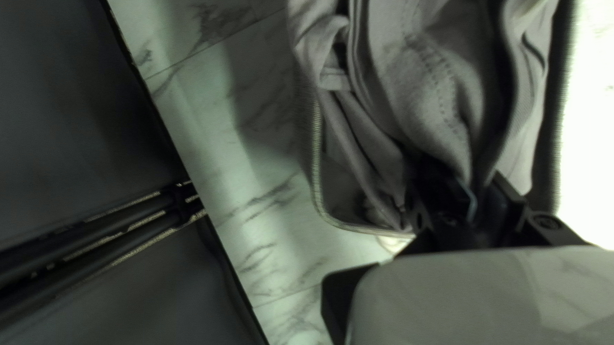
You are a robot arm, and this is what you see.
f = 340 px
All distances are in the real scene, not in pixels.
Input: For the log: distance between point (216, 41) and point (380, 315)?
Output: 41.1 centimetres
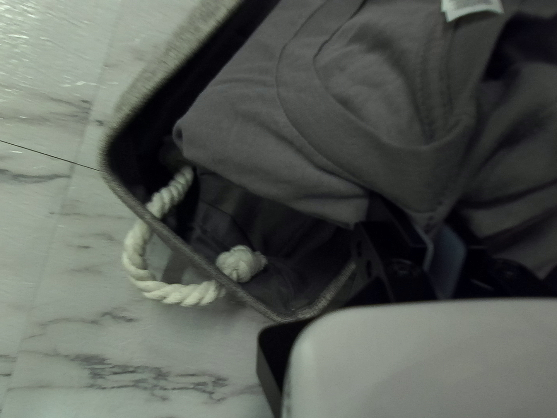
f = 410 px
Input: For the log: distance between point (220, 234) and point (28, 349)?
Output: 20.6 centimetres
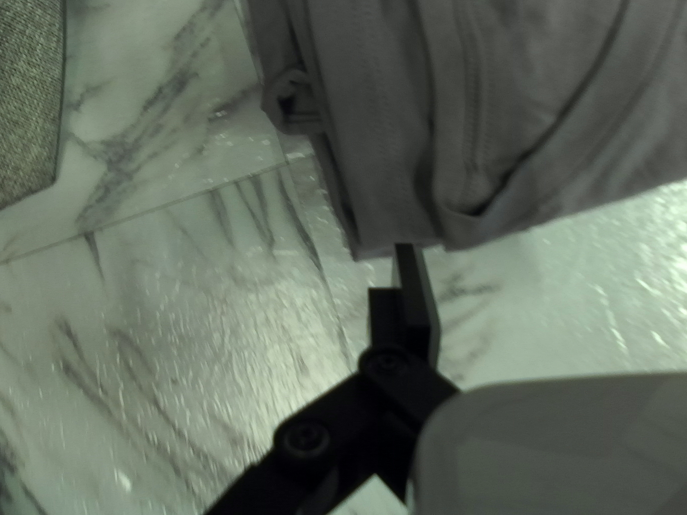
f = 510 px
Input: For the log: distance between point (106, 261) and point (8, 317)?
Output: 8.3 centimetres
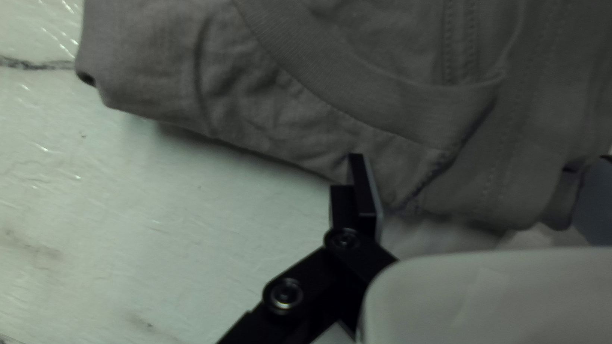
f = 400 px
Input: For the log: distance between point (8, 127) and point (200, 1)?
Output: 11.7 centimetres
